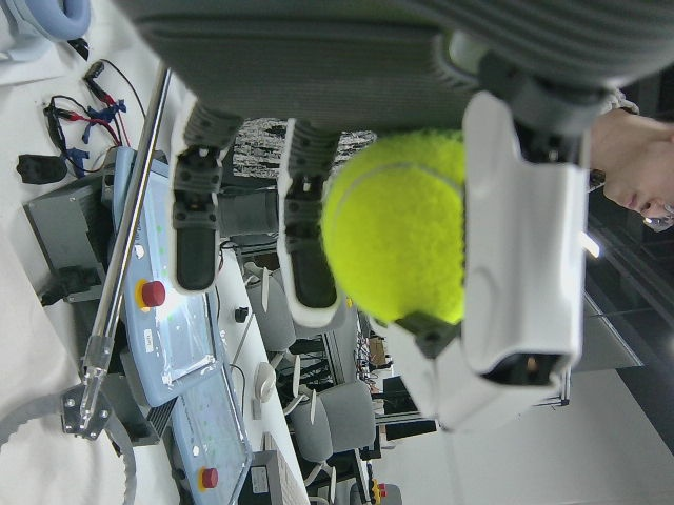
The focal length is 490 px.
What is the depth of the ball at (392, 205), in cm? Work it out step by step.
Real size ≈ 4.3 cm
Edge pixels: (392, 136), (392, 323)
Size in pixels = 323 - 136 = 187 px
Depth = focal length × real size / size in pixels = 490 × 4.3 / 187 = 11.3 cm
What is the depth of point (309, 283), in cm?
18.5
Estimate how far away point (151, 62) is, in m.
0.901
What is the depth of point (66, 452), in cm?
42.9
